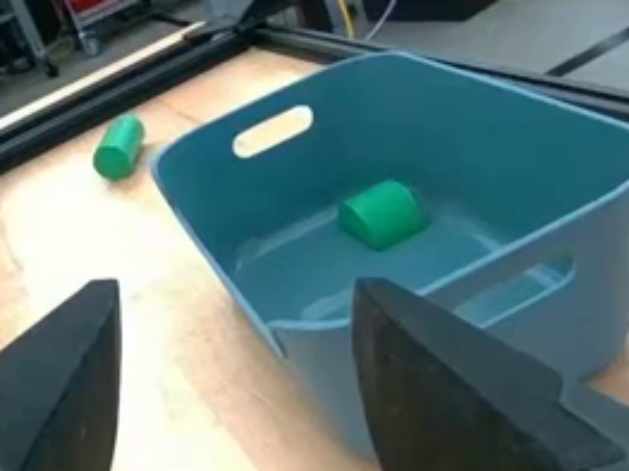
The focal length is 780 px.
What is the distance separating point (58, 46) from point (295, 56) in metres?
3.479

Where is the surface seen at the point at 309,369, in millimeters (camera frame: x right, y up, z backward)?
(-3, -44, -265)

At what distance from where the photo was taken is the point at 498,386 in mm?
78

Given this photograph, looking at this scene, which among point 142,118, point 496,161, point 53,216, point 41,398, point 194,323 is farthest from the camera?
point 142,118

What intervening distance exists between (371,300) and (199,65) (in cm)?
68.0

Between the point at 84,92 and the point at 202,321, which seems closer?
the point at 202,321

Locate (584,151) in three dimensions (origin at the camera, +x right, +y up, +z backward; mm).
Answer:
(99, 32, -316)

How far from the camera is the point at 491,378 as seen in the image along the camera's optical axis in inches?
3.13

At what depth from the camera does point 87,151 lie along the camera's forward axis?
2.199ft

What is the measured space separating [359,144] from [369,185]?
2.4 cm

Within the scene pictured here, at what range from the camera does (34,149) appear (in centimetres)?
69.5

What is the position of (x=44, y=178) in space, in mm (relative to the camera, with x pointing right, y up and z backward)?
(-236, 49, -650)

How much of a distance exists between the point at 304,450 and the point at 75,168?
0.412 m

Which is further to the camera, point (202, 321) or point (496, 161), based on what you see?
point (202, 321)

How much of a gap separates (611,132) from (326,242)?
16.7 centimetres

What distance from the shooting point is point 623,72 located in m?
2.358

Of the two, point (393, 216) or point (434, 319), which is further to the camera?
point (393, 216)

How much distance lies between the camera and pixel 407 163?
1.413 ft

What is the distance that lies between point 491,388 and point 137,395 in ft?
1.031

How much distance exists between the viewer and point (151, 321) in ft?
1.372

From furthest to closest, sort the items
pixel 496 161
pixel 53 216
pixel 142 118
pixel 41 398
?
pixel 142 118 → pixel 53 216 → pixel 496 161 → pixel 41 398

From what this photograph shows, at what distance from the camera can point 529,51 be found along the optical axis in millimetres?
2638

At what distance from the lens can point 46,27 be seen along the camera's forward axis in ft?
12.445
